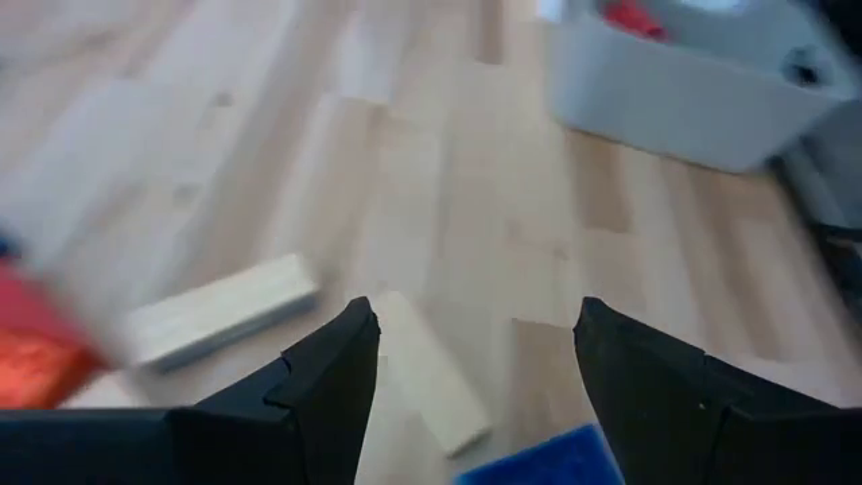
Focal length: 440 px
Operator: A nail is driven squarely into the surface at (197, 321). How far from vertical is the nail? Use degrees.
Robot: 1
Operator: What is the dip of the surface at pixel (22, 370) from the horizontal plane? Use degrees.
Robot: 15
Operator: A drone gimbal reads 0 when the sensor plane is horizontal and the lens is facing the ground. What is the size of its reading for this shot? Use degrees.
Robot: 35
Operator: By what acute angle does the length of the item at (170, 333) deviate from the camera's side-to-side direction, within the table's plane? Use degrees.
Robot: 32
